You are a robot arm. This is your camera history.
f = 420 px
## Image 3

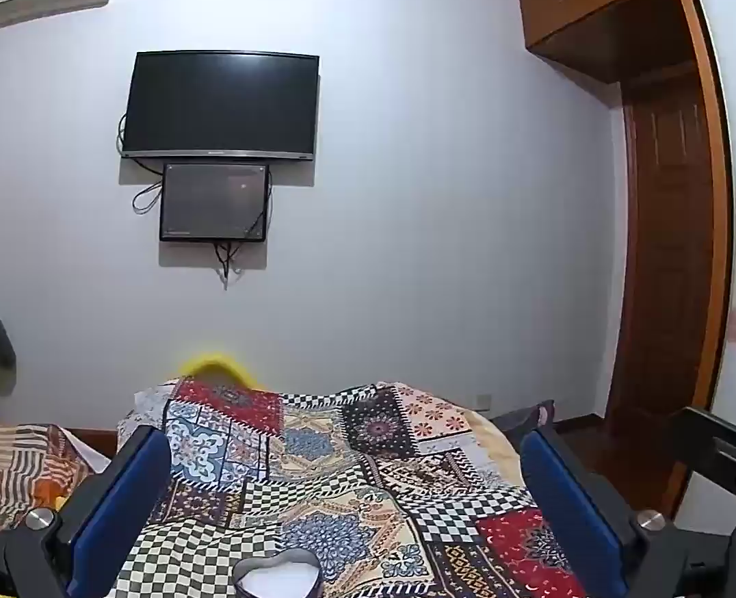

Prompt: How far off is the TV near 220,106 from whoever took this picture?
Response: around 4.5 feet

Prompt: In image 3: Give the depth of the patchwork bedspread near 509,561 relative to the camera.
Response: around 1.3 feet

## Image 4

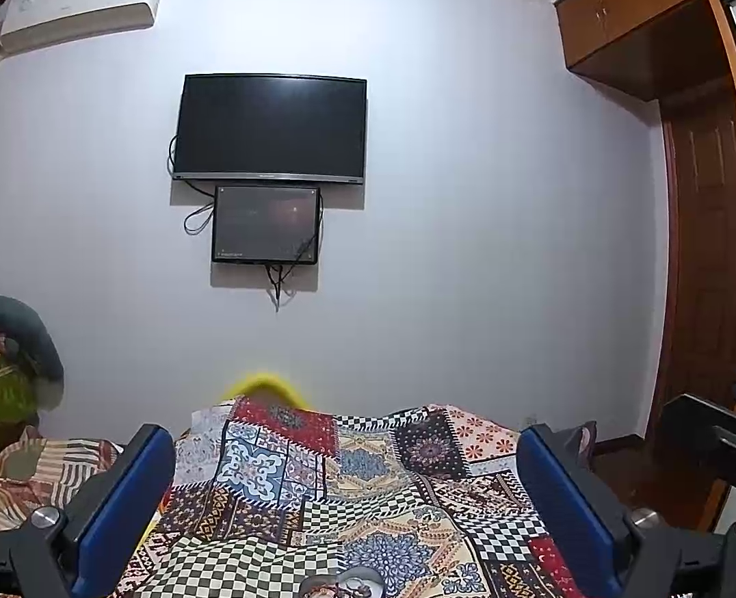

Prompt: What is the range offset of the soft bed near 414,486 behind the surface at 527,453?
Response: around 1.9 feet

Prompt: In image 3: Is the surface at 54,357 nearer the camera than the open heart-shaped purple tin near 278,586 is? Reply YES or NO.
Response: NO

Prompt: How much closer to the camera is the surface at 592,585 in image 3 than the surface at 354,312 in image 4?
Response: 5.2 feet

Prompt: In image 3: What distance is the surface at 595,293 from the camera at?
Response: around 6.8 feet

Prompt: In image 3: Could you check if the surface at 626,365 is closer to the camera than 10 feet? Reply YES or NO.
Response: YES

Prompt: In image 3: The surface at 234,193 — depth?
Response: around 4.7 feet

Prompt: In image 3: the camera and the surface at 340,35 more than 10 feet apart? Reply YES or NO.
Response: NO

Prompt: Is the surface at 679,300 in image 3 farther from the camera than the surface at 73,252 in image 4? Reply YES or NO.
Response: YES

